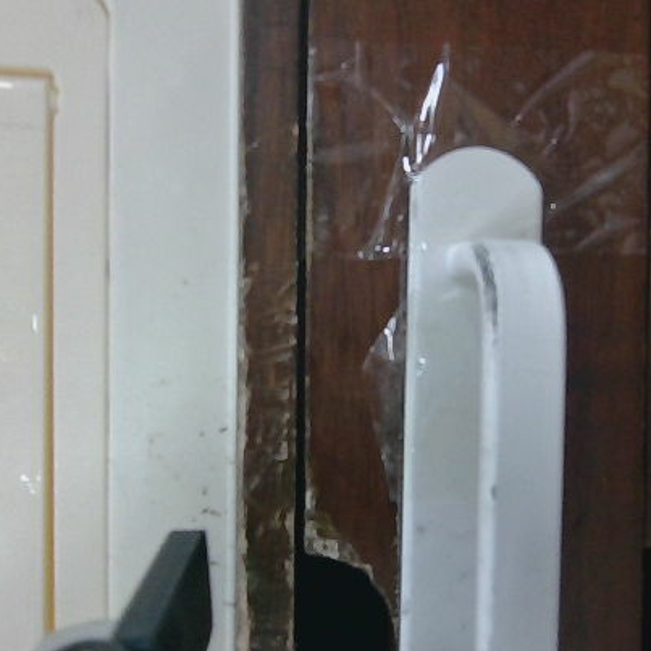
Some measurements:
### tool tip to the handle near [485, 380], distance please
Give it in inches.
Roughly 1.6 inches.

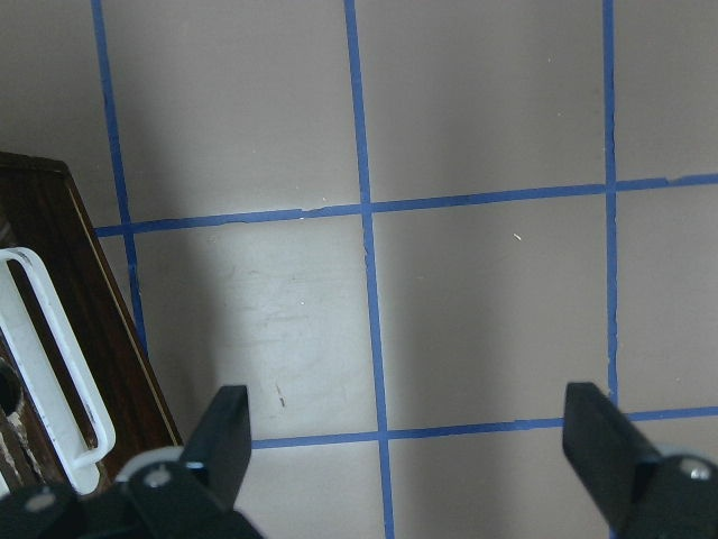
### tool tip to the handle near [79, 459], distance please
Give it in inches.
Roughly 12.6 inches.

